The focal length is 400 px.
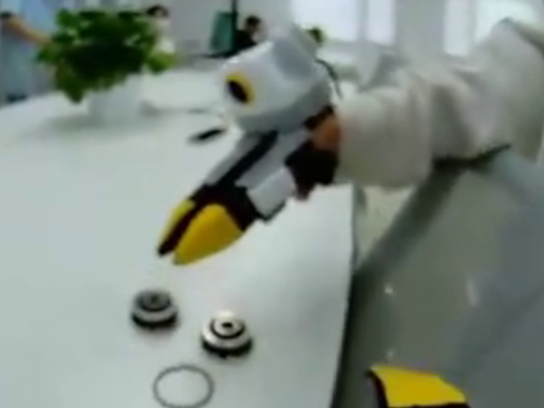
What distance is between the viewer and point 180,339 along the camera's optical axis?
320 millimetres

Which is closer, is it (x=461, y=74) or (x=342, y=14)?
(x=461, y=74)

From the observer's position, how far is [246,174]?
0.290 metres

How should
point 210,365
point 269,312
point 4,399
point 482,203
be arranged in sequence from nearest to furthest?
1. point 4,399
2. point 210,365
3. point 482,203
4. point 269,312

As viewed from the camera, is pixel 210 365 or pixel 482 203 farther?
pixel 482 203

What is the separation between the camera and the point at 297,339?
33.7 cm

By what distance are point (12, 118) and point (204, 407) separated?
1126mm

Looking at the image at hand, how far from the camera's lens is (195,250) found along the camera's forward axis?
27.0cm

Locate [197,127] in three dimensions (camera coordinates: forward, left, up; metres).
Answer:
(0.951, 0.178, 0.186)

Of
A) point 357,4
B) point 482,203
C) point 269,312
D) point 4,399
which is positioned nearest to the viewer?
point 4,399

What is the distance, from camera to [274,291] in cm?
39.6

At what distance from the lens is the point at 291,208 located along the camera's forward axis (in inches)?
22.56

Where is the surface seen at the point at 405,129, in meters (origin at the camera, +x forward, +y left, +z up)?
(0.340, -0.121, 0.063)

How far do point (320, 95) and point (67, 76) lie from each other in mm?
776

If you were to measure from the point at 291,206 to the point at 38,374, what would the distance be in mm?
405

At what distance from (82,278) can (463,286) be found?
14.10 inches

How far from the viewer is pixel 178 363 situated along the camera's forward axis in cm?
29.4

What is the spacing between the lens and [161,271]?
1.327ft

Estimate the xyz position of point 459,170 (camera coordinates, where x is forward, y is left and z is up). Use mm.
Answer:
(378, -195, 31)

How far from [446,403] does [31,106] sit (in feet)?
4.728

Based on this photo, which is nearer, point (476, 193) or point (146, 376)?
point (146, 376)

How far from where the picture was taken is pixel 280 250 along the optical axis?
0.470 metres

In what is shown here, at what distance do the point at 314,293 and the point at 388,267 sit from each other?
88mm
